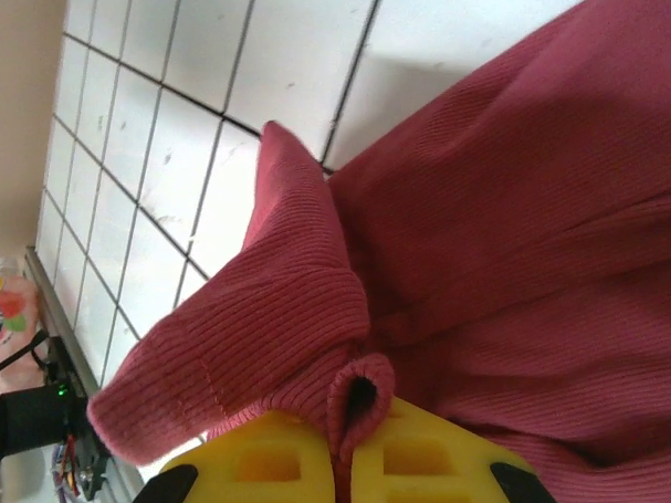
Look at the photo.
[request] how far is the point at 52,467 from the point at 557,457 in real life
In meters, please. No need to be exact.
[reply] roughly 0.58 meters
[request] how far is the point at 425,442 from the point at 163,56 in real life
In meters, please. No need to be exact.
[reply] roughly 0.35 meters
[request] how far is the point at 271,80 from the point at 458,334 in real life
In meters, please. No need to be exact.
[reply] roughly 0.17 meters
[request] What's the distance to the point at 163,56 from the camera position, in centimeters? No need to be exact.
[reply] roughly 34 centimeters
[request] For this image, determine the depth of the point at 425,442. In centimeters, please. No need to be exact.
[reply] roughly 7 centimeters
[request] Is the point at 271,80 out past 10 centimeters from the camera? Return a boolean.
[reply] true
